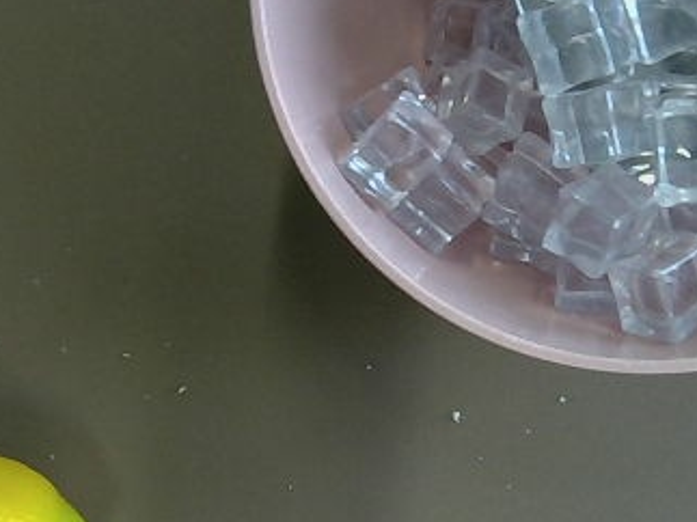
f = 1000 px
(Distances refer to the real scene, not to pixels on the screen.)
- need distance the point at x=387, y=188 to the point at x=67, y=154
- 14 cm
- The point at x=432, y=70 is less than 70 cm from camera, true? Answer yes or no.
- yes
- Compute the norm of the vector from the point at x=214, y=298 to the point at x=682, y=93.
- 18 cm
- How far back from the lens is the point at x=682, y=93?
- 26 cm
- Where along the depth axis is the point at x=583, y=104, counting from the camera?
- 26 cm
